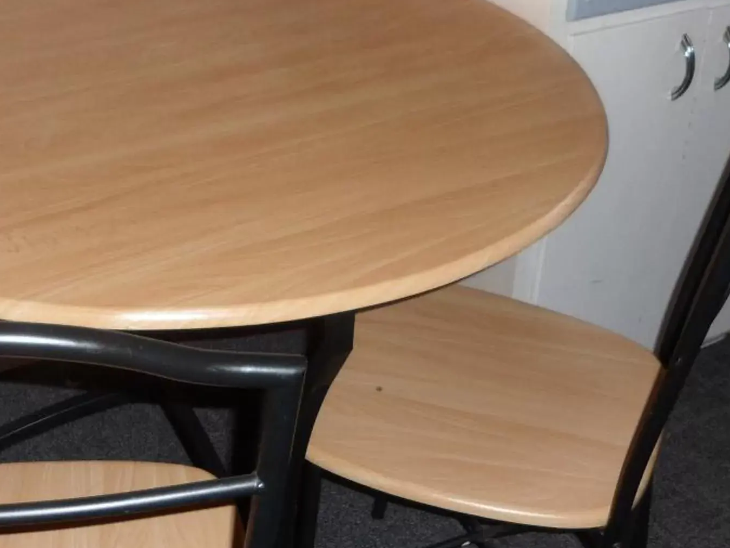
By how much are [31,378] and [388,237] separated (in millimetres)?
1222

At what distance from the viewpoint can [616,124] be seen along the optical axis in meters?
1.81

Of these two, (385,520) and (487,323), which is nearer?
(487,323)

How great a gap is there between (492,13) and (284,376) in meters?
0.99

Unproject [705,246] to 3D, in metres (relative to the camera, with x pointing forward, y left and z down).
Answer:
(1.51, -0.43, -0.04)

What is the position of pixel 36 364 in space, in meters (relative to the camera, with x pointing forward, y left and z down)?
(2.13, 0.62, 0.17)

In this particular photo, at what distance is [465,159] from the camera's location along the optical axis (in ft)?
3.98

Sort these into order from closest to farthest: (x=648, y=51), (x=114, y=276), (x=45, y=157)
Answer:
1. (x=114, y=276)
2. (x=45, y=157)
3. (x=648, y=51)

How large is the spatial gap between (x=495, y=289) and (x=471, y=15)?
0.49m

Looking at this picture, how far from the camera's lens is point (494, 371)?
1.42 metres

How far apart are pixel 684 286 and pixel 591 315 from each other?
40 centimetres

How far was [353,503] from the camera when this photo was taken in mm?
1896

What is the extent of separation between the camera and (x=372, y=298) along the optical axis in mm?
998

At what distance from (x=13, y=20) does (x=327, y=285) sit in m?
0.73

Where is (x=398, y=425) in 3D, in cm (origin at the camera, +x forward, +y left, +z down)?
(133, -4, 17)

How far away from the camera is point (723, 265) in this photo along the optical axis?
110cm

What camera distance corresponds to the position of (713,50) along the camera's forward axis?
1857mm

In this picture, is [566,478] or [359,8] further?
[359,8]

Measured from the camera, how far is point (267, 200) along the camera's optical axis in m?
1.12

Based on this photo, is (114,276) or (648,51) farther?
(648,51)

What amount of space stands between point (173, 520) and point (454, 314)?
50cm

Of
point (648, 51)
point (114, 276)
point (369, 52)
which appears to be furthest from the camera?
point (648, 51)

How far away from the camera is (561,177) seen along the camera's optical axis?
3.89 feet
